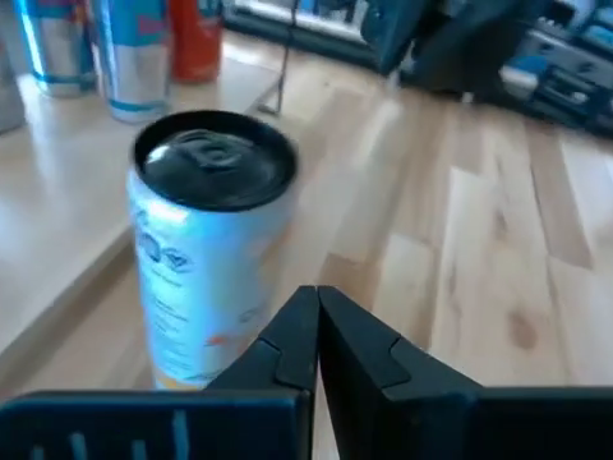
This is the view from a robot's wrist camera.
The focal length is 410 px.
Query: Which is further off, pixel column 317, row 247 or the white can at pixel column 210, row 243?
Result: pixel column 317, row 247
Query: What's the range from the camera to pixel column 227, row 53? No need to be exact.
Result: about 598mm
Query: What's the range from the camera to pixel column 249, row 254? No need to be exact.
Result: about 129mm
